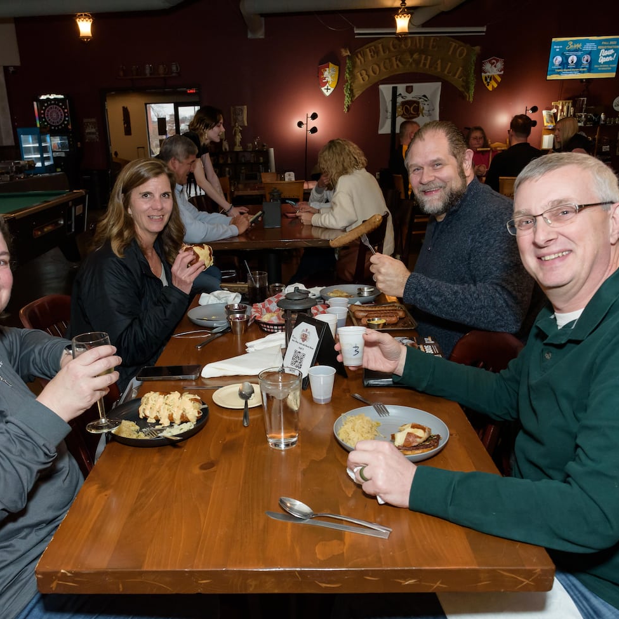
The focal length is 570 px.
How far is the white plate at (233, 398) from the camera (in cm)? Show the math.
Endpoints: (211, 396), (261, 396)
True span ≈ 14.2 cm
Span in pixels = 261 - 211 = 50 px
Depth = focal length · true span / span in pixels = 570 · 14.2 / 50 = 161.9 cm
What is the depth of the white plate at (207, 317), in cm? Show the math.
Endpoints: (187, 316), (225, 312)
True span ≈ 16.0 cm
Span in pixels = √((225 - 187)² + (316 - 312)²) = 38 px
Depth = focal length · true span / span in pixels = 570 · 16.0 / 38 = 240.0 cm
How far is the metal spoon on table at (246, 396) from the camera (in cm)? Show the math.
Endpoints: (250, 382), (242, 425)
True span ≈ 12.3 cm
Span in pixels = √((250 - 242)² + (425 - 382)²) = 44 px
Depth = focal length · true span / span in pixels = 570 · 12.3 / 44 = 159.3 cm
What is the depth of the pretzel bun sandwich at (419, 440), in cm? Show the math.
Endpoints: (392, 442), (438, 434)
True span ≈ 11.0 cm
Span in pixels = √((438 - 392)² + (442 - 434)²) = 47 px
Depth = focal length · true span / span in pixels = 570 · 11.0 / 47 = 133.4 cm
